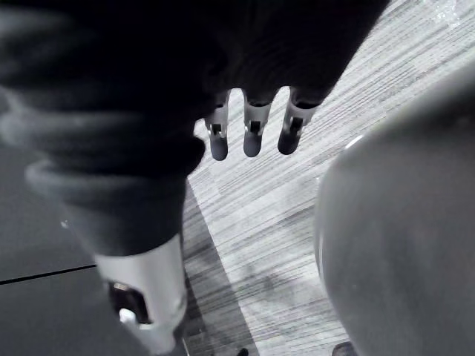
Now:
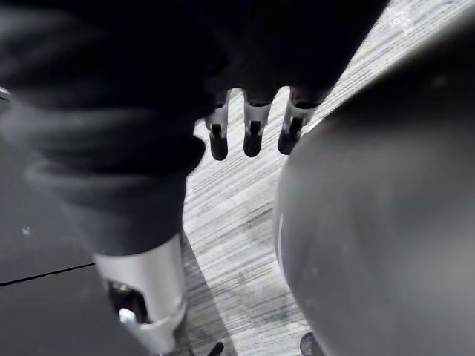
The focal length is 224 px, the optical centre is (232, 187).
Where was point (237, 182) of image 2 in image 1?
[265, 182]
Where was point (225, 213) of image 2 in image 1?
[253, 215]
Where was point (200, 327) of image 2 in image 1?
[223, 331]
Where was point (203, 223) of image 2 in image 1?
[229, 224]
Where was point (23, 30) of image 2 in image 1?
on the gripper
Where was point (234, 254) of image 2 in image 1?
[261, 257]
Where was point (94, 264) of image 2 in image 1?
hidden
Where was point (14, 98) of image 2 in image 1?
on the gripper
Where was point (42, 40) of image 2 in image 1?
on the gripper
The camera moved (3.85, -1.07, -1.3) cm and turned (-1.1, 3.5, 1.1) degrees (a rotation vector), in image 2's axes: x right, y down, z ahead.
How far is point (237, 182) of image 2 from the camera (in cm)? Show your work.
In image 1: (265, 182)
Lens distortion: small
With the camera's turn undone = (265, 182) rotated by (1.1, -3.5, -1.1) degrees = (251, 177)
Disparity in x = 251 - 237 = 14 px
Pixels from centre = 251 - 232 = 19 px
Depth = (focal length * move right - pixels from centre * move ahead) / disparity = (224 * 3.85 - 19 * (-1.3)) / 14 = (862.4 - (-24.7)) / 14 = 887.1 / 14 = 63.4 cm
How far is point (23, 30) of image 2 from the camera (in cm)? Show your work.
In image 1: it moves with the camera, so can't triangulate
Depth by eye ~ 3.5 cm
